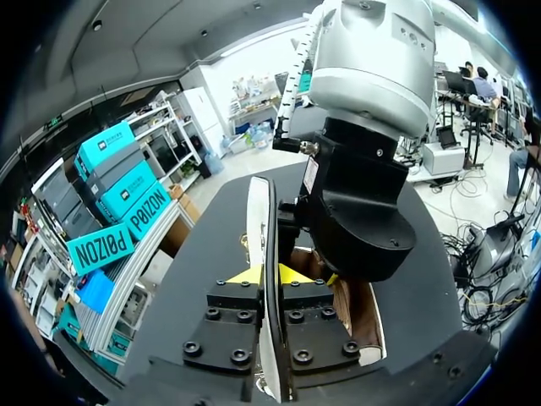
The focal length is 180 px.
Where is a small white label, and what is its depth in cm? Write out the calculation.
Location: (313, 167)
Endpoints: (307, 188), (314, 160)
Span in the image = sqrt((314 - 307)^2 + (188 - 160)^2) = 29 px
Physical span: about 2.4 cm
Depth = focal length * physical span / span in the image = 180 * 2.4 / 29 = 14.9 cm
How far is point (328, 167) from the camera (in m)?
0.107
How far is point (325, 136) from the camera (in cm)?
12.3
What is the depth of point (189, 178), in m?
3.629
